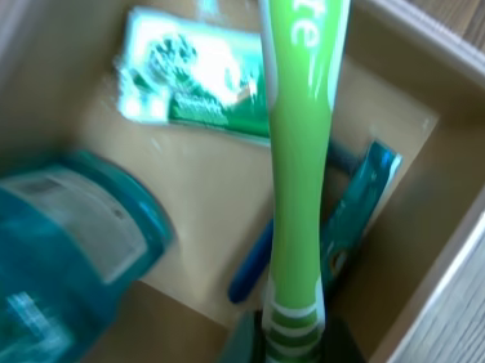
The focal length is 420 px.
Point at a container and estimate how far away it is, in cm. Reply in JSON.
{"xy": [52, 35], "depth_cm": 17.4}
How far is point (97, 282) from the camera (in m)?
0.156
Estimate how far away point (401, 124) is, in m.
0.251
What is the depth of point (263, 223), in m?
0.256
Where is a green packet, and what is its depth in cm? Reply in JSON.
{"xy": [190, 66], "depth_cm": 21.1}
